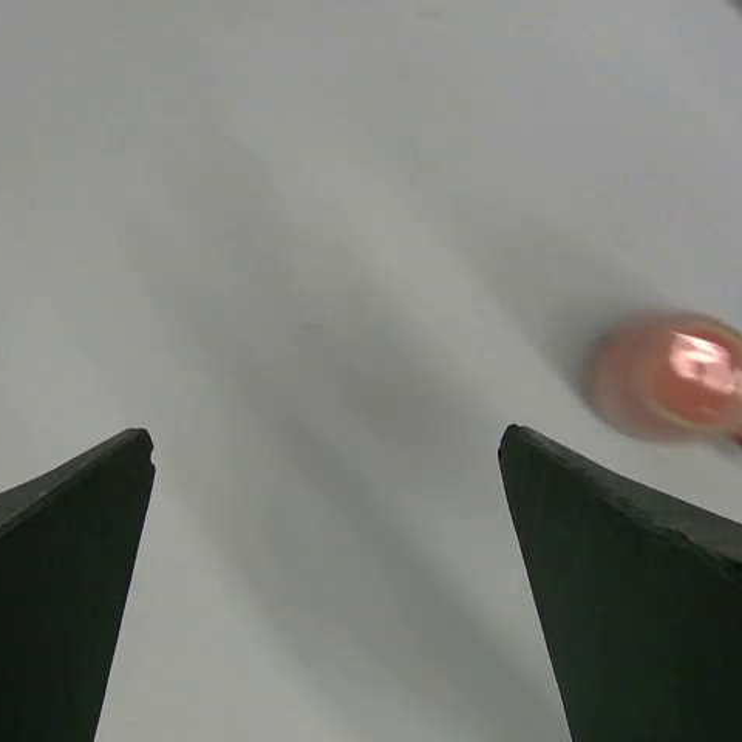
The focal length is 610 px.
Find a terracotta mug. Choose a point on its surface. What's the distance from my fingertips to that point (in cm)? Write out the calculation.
Where the fingertips would meet: pixel (325, 443), depth ≈ 14.9 cm
Terracotta mug: pixel (674, 377), depth ≈ 23.9 cm
Ahead = object depth - fingertip depth = 23.9 - 14.9 = 9.0 cm
Right of the fingertips ≈ 13.8 cm
Down from the fingertips ≈ -1.6 cm
Total distance = sqrt(ahead^2 + right^2 + down^2) = sqrt(9.0^2 + 13.8^2 + (-1.6)^2) = 16.6 cm
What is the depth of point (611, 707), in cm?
9.3
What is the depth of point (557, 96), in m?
0.334
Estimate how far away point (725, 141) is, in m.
0.308
